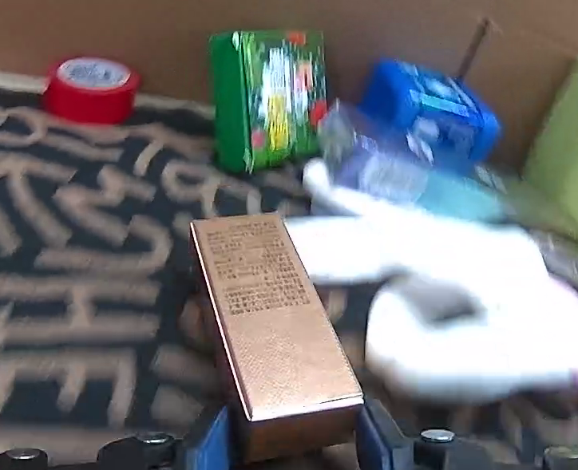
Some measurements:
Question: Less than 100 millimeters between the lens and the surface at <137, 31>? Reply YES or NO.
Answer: NO

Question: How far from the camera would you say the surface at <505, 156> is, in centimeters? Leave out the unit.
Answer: 36.0

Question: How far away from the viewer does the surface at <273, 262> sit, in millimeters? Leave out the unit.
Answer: 170

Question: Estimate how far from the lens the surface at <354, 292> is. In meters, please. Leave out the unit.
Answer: 0.228

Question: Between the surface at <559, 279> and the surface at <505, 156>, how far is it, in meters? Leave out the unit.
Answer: 0.130

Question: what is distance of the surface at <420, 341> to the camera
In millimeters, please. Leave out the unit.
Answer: 185

